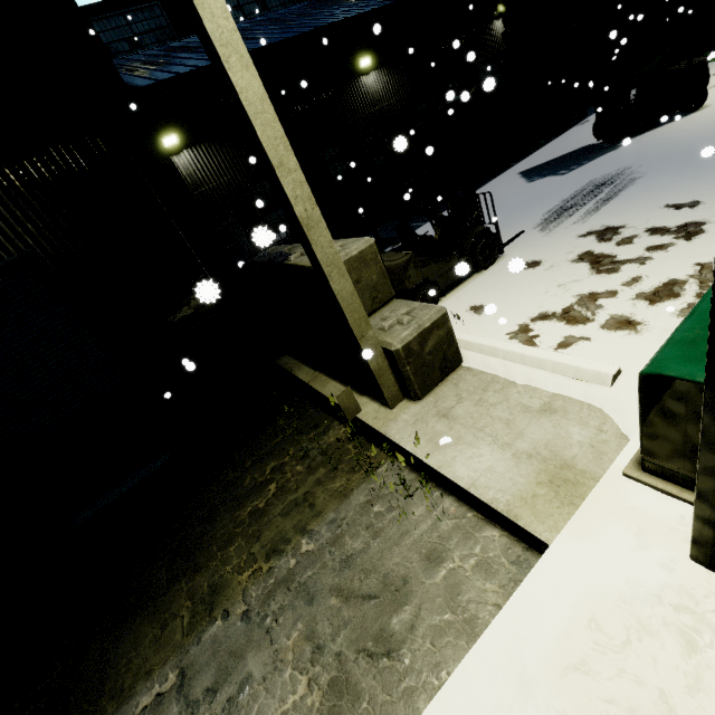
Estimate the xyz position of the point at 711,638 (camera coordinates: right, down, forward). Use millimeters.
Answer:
(1870, 1486, 1891)

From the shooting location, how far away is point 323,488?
16.0 ft

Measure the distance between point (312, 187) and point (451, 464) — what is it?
49.4 ft

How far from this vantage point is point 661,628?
78.6 inches

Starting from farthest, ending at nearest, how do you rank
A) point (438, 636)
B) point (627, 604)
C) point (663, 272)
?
point (663, 272), point (438, 636), point (627, 604)

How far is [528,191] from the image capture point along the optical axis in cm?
1005

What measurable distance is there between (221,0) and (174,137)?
12065mm

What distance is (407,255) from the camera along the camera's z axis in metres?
6.06

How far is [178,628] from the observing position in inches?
159

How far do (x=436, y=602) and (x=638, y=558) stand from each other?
160 cm

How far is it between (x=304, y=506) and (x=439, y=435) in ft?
6.76

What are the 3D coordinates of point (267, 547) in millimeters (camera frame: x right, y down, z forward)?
(-1115, 2362, 4434)

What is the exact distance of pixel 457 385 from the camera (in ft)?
15.6

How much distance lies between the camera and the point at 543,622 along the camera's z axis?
2.21 metres

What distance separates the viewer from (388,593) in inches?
131

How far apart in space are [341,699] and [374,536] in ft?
4.42

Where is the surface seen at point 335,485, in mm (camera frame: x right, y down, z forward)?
(-294, 1725, 4820)

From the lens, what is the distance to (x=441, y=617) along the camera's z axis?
297 cm

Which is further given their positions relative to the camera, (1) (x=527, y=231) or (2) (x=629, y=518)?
(1) (x=527, y=231)

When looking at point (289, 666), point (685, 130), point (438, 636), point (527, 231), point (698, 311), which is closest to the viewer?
point (698, 311)

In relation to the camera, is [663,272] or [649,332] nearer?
[649,332]

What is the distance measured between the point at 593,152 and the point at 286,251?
1009 centimetres

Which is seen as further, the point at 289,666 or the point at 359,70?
the point at 359,70
